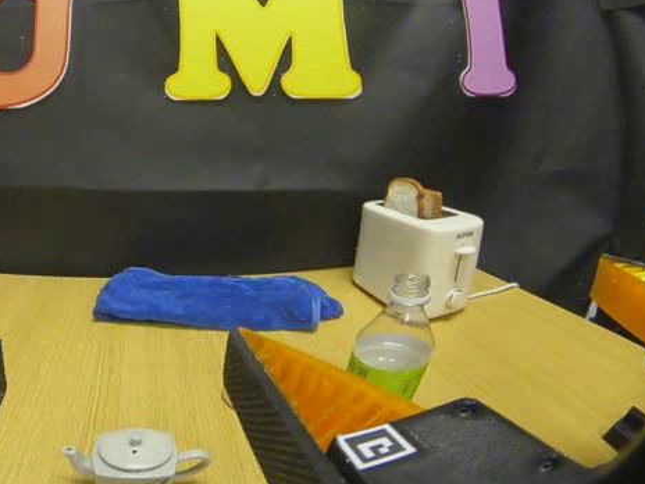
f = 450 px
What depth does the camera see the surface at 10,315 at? 479 millimeters
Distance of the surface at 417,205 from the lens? 643 millimeters
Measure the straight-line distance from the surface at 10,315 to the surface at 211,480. 393 millimeters
